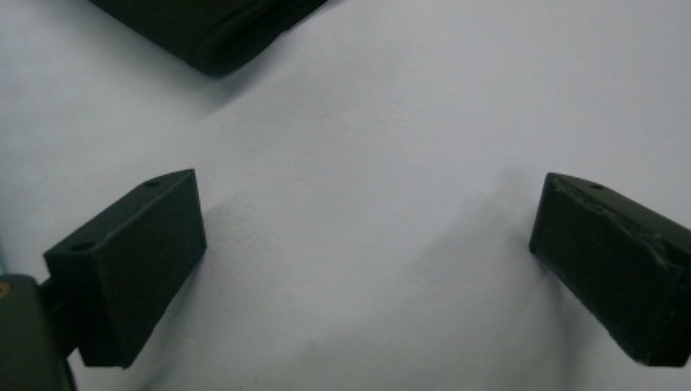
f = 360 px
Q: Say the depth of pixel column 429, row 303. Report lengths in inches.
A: 3.6 inches
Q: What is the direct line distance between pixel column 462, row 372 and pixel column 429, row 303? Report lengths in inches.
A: 0.7 inches
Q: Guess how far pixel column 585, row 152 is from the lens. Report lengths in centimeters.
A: 11.4 centimeters
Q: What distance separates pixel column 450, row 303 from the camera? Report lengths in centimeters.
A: 9.2 centimeters
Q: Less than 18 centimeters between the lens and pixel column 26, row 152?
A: yes
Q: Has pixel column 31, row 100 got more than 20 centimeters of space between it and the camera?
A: no
